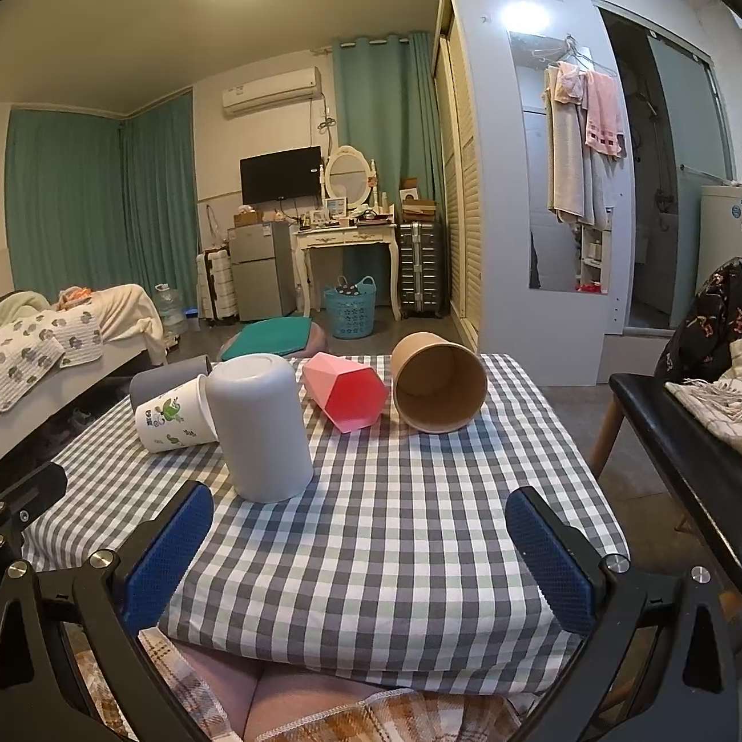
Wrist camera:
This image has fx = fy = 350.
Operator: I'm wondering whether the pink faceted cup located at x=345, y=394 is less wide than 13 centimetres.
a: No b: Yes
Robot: b
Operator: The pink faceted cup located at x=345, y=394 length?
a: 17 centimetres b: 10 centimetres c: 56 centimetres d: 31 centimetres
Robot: b
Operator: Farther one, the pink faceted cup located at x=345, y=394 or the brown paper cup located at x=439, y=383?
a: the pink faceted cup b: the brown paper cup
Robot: b
